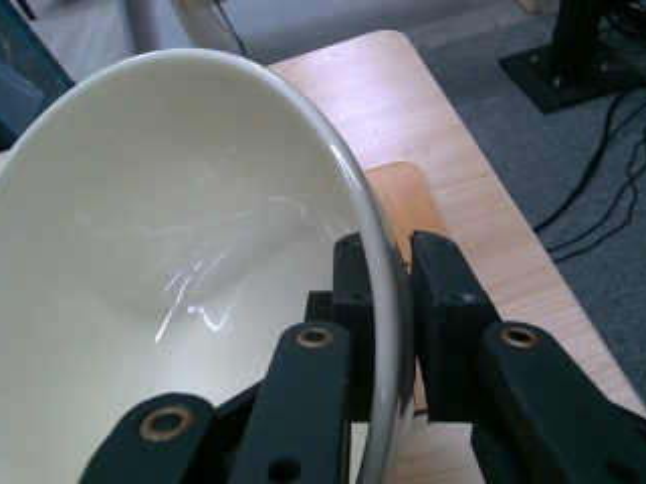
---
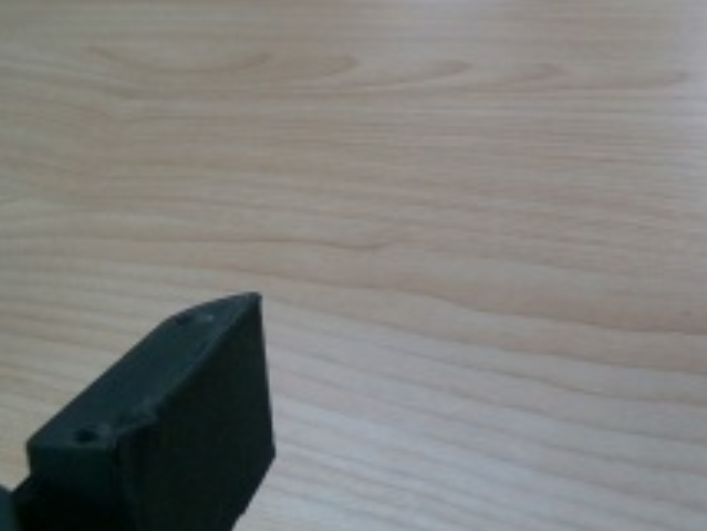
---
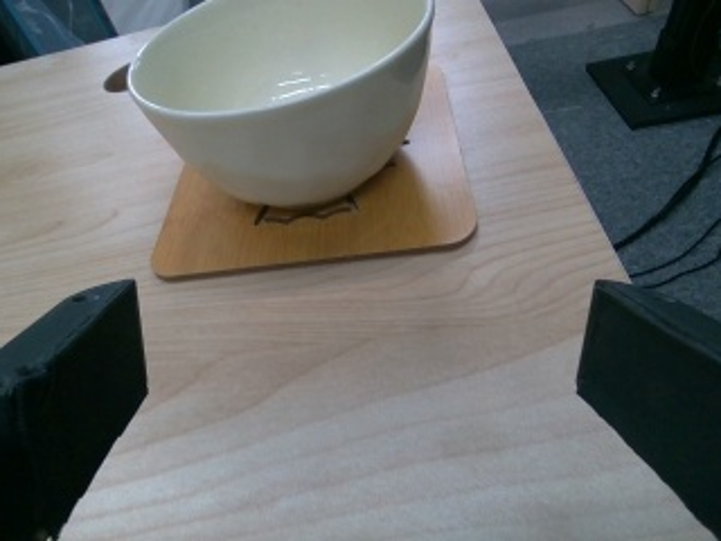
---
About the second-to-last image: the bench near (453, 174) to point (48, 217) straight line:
15.4cm
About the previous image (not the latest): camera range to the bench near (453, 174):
24.8cm
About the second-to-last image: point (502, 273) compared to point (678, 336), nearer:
point (678, 336)
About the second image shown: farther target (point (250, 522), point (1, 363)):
point (1, 363)
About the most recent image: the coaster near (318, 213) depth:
21.4cm
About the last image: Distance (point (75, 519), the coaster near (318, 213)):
14.3cm
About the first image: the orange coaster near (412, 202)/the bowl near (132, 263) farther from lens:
the orange coaster
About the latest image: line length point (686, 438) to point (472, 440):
7.7cm
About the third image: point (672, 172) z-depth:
109.5cm
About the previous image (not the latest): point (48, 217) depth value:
29.6cm
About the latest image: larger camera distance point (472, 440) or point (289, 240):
point (289, 240)
